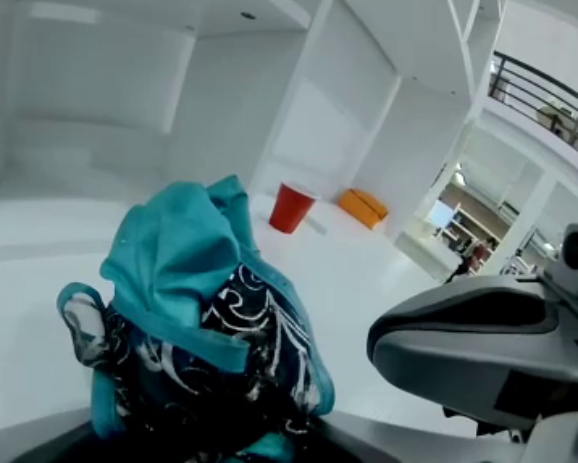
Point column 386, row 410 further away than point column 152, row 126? no
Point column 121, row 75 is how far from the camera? 11.6 inches
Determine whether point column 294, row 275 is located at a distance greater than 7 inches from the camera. yes
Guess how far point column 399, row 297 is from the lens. 18.2 inches
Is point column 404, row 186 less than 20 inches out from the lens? no
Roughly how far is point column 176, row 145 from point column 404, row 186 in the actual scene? 28.9 inches
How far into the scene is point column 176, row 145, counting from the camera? 14.6 inches
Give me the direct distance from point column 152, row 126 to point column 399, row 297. 21.1 inches
